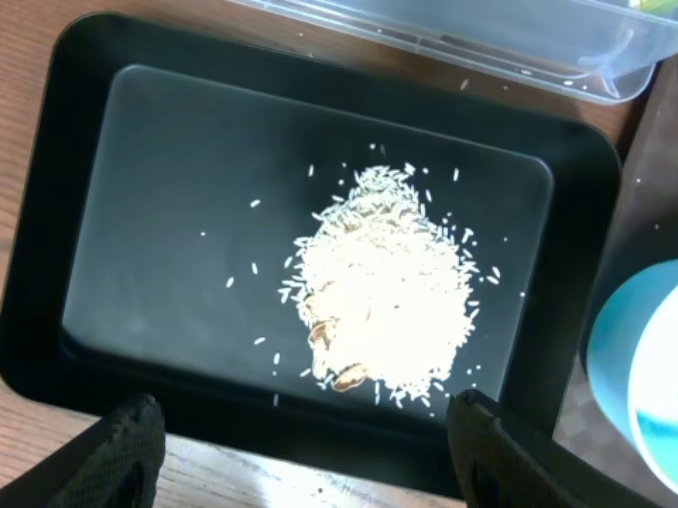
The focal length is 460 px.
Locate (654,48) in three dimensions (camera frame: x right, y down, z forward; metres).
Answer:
(0.141, -0.093, 0.217)

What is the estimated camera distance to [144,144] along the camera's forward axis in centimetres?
24.1

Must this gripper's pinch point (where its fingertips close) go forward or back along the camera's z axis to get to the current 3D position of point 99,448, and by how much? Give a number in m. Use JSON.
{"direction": "back", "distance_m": 0.025}

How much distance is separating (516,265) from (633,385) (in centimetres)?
7.7

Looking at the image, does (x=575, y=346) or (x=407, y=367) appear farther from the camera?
(x=407, y=367)

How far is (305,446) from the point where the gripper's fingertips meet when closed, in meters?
0.148

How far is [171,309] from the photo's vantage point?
246 millimetres

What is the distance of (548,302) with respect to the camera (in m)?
0.250

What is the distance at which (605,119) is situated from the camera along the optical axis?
0.261 metres

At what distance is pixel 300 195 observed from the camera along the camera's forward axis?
24.9 centimetres

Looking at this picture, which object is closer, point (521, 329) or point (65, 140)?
point (65, 140)

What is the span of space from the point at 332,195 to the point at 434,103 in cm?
6.9

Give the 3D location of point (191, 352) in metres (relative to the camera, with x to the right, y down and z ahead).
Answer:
(-0.082, 0.054, 0.248)

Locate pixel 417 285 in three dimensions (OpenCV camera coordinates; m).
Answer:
(0.042, 0.017, 0.254)

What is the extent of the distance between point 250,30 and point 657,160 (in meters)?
0.230

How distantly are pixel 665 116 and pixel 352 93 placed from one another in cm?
17.0

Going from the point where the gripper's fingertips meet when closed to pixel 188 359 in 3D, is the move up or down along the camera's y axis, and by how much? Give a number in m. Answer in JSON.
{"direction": "down", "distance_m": 0.024}

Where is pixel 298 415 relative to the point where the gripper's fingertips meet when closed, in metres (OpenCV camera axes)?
(-0.014, 0.055, 0.157)

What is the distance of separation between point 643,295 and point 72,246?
0.967 ft

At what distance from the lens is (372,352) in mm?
254

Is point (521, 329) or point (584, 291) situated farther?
point (521, 329)

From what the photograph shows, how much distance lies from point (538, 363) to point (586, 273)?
0.173 ft

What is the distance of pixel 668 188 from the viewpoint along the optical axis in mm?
263

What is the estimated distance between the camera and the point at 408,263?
0.253m

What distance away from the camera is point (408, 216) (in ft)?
0.827
